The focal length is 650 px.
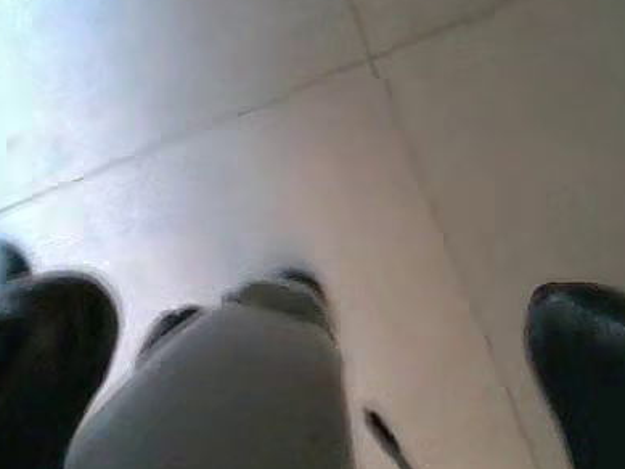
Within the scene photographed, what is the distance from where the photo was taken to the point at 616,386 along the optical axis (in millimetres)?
80

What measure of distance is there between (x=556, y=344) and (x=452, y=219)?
0.50m

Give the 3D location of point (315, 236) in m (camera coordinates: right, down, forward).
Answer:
(0.003, 0.002, 0.592)

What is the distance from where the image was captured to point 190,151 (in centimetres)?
59.3

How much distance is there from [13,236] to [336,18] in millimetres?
360

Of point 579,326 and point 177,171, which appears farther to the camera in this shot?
point 177,171

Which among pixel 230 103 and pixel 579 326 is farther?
pixel 230 103

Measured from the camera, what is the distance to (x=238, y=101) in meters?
0.59

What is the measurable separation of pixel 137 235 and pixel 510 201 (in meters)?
0.34

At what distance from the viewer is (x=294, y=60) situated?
0.59 meters

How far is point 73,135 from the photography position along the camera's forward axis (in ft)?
1.96

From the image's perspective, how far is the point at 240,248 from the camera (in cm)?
59.5

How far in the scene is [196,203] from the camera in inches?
23.40

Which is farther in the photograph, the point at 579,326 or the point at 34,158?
the point at 34,158

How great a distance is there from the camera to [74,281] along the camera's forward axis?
92 millimetres

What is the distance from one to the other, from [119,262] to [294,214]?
0.17m

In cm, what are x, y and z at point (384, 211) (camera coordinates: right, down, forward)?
(6.5, -2.1, 58.9)

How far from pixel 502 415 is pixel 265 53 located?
15.42 inches

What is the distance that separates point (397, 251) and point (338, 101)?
0.473ft

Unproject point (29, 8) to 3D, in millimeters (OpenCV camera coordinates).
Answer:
(-261, -208, 594)

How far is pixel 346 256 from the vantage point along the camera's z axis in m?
0.59
